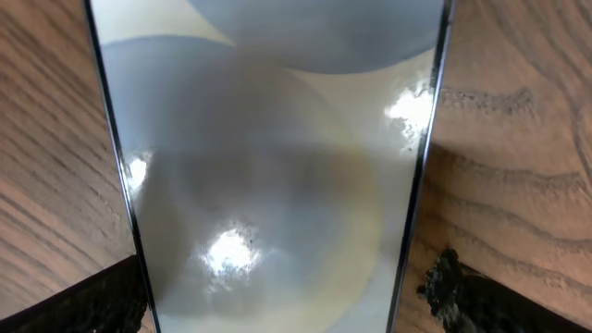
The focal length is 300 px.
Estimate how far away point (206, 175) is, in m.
0.08
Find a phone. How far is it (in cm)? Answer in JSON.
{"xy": [270, 95], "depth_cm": 7.4}
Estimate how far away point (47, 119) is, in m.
0.08
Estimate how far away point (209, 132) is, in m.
0.08
